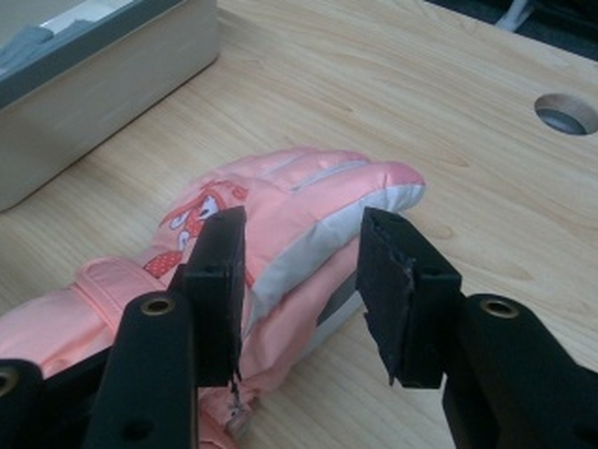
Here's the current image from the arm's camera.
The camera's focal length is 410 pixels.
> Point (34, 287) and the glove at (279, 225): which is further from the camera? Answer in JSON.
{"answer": "point (34, 287)"}
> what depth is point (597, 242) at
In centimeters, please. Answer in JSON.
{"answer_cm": 28}
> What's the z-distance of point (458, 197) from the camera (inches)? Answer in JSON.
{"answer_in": 12}
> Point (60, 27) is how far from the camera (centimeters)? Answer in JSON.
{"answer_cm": 37}
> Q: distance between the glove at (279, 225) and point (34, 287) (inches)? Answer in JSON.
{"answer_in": 7}
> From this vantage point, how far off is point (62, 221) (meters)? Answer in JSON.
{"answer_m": 0.26}
